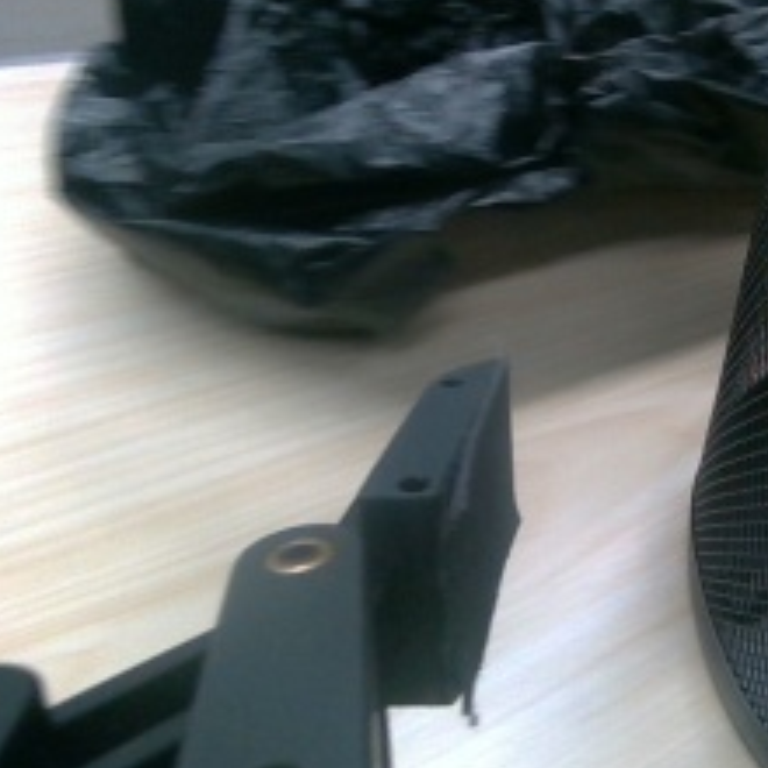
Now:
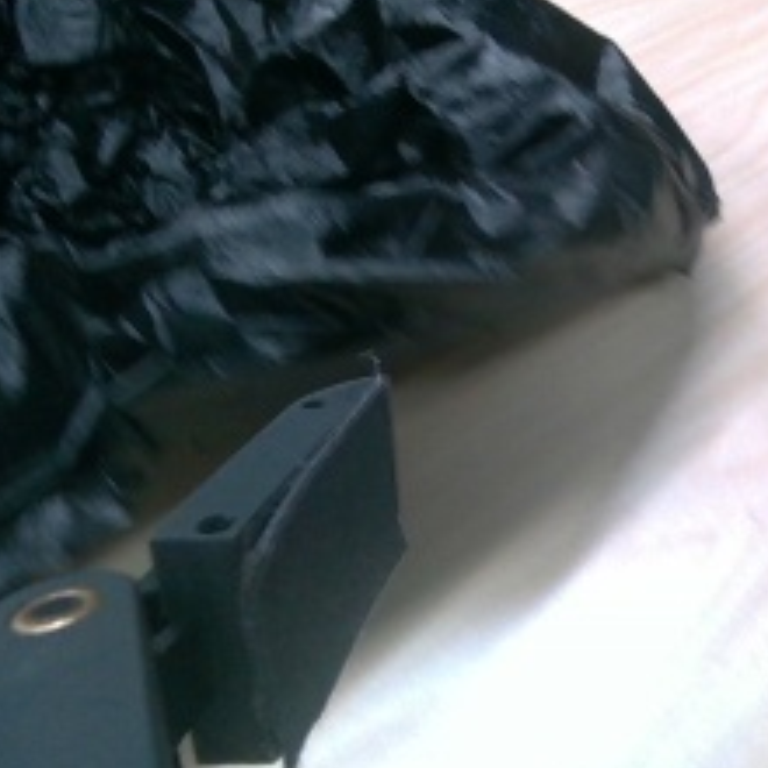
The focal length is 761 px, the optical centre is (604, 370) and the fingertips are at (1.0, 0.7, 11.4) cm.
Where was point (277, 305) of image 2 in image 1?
[675, 100]
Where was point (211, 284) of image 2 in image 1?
[640, 76]
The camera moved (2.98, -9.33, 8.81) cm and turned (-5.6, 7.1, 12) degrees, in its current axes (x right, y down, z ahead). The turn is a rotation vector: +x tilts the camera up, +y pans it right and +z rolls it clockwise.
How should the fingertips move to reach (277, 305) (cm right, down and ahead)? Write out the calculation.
Match in image 1: (675, 100)
Lens distortion: small
With the camera's turn undone = (675, 100) rotated by (5.6, -7.1, -12) degrees = (514, 14)
Disparity in y = 14 − 305 = -291 px
Pixels from centre = 14 − 370 = -356 px
Depth = (focal length × move down − pixels from centre × move ahead) ÷ disparity = (761 × (-9.33) − (-356) × 8.81) ÷ (-291) = (-7100.13 − (-3136.36)) ÷ (-291) = -3963.77 ÷ (-291) = 13.6 cm
Right of the camera = (x − centre x) × depth ÷ focal length = (277 − 604) × 13.6 ÷ 761 = -5.8 cm
Down from the camera = (y − centre y) × depth ÷ focal length = (305 − 370) × 13.6 ÷ 761 = -1.2 cm
Offset = (right, down, depth) − fingertips = (-5.8, -1.2, 13.6) − (1.0, 0.7, 11.4) = (-6.8, -1.9, 2.2) cm
If I closed now, would that point be between the fingertips? no
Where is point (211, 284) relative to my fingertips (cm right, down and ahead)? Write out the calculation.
Match in image 1: (640, 76)
Lens distortion: small
With the camera's turn undone = (640, 76) rotated by (5.6, -7.1, -12) degrees = (472, -6)
Disparity in y = -6 − 284 = -290 px
Pixels from centre = -6 − 370 = -376 px
Depth = (focal length × move down − pixels from centre × move ahead) ÷ disparity = (761 × (-9.33) − (-376) × 8.81) ÷ (-290) = (-7100.13 − (-3312.56)) ÷ (-290) = -3787.57 ÷ (-290) = 13.1 cm
Right of the camera = (x − centre x) × depth ÷ focal length = (211 − 604) × 13.1 ÷ 761 = -6.8 cm
Down from the camera = (y − centre y) × depth ÷ focal length = (284 − 370) × 13.1 ÷ 761 = -1.5 cm
Offset = (right, down, depth) − fingertips = (-6.8, -1.5, 13.1) − (1.0, 0.7, 11.4) = (-7.8, -2.2, 1.7) cm
If I closed now, would that point be between the fingertips? no
